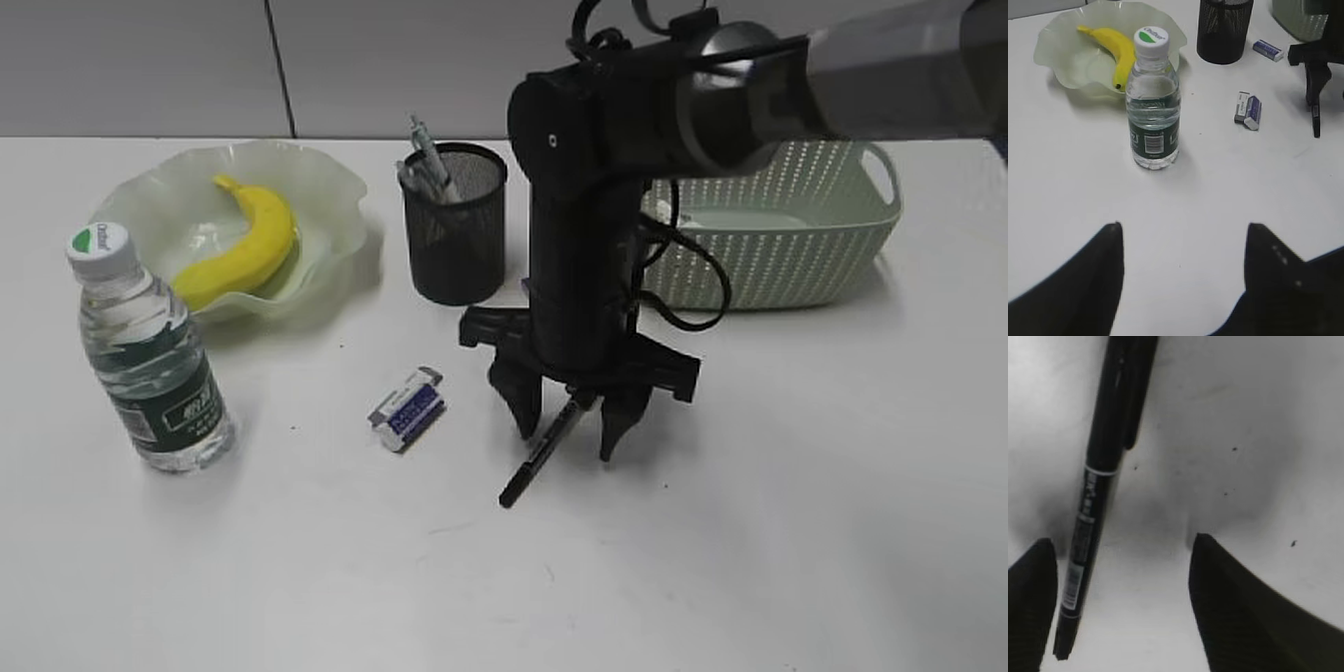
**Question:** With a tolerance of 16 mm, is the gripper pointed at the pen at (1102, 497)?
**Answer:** no

